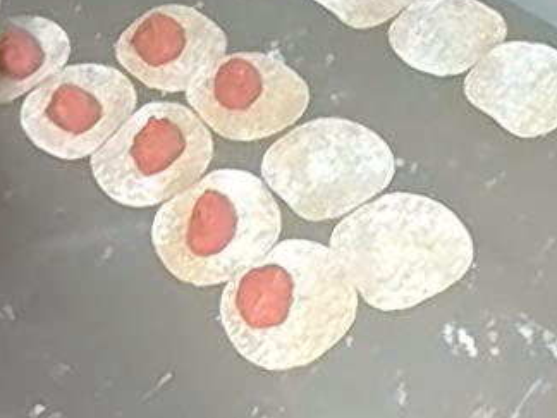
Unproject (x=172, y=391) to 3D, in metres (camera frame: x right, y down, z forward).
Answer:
(-0.063, 0.109, 0.588)

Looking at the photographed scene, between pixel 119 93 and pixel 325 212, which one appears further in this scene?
pixel 119 93

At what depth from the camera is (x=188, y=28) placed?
740mm

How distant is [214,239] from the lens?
0.634m

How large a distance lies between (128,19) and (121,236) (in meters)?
0.201

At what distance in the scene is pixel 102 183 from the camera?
0.674 metres

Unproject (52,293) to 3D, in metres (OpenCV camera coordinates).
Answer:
(-0.145, 0.053, 0.628)

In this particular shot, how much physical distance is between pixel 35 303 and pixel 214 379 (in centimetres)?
12.9

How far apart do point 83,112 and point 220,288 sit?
0.575 ft

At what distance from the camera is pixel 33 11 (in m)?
0.768

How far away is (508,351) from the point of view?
583 millimetres

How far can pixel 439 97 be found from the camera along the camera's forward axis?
69.2cm

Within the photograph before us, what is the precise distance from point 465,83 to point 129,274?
0.277 meters

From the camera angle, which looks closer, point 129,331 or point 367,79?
point 129,331

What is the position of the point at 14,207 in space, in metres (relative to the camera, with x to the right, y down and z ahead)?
(-0.181, -0.002, 0.672)

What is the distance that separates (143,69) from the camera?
2.382ft

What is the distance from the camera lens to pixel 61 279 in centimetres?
63.5

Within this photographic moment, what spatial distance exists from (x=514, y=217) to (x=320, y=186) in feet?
0.434

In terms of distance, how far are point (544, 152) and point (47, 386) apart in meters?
0.362

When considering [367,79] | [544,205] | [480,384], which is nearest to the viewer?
[480,384]

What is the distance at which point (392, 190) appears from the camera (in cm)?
65.2

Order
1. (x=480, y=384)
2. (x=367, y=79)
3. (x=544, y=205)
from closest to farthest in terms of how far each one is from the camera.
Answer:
(x=480, y=384)
(x=544, y=205)
(x=367, y=79)
